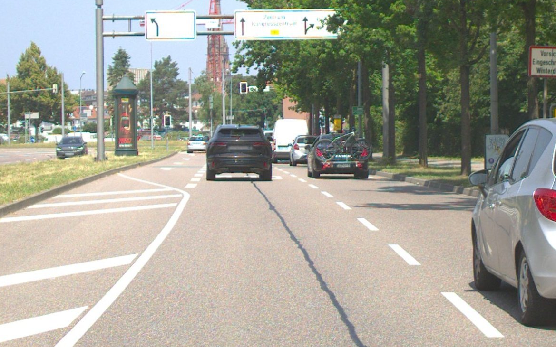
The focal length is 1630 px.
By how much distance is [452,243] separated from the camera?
20194mm

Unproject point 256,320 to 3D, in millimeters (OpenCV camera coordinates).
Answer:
(-163, 1108, 12375)

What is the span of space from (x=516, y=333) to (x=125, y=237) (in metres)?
10.0

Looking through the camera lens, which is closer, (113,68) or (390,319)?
(390,319)

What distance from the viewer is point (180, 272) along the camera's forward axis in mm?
16304

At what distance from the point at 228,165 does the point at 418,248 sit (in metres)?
27.3

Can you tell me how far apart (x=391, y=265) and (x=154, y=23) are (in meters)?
53.6

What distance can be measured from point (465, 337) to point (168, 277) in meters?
4.90

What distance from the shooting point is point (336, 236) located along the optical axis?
2149 cm

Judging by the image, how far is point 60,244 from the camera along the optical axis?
65.1ft

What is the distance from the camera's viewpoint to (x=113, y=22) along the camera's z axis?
70255 mm

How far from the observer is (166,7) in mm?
70111

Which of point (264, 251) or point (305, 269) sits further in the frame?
point (264, 251)

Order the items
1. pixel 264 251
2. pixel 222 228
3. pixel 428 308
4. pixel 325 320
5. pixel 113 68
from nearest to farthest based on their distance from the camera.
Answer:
pixel 325 320 → pixel 428 308 → pixel 264 251 → pixel 222 228 → pixel 113 68

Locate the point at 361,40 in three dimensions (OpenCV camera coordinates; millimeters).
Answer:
(3613, -5722, 70328)

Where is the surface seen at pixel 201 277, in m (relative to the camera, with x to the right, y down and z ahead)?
(-0.74, 1.00, 15.71)

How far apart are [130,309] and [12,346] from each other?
2.15m

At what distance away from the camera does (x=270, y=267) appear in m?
16.9

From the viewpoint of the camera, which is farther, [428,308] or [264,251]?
[264,251]

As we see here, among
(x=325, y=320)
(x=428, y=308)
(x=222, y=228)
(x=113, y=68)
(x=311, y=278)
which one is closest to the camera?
(x=325, y=320)

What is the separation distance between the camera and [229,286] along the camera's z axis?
14.9m

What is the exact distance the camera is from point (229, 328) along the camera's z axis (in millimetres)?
11931

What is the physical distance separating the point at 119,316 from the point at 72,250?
6.48m
